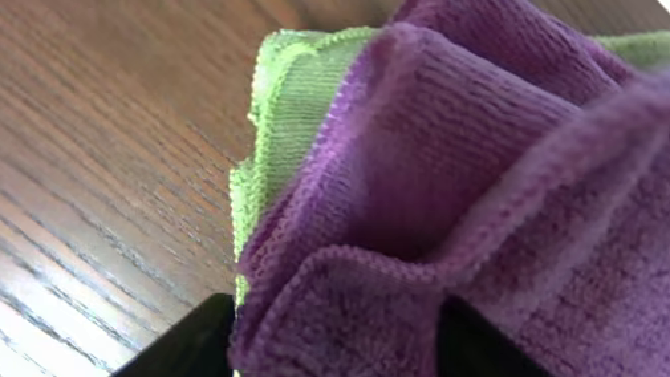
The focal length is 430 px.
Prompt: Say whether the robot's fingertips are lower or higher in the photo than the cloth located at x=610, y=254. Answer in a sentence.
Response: The robot's fingertips are lower in the photo.

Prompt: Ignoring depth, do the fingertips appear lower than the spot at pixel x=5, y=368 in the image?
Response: No.

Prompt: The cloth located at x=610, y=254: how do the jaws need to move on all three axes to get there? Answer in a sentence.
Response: That's 72 millimetres to the right, 3 millimetres up and 17 millimetres forward.

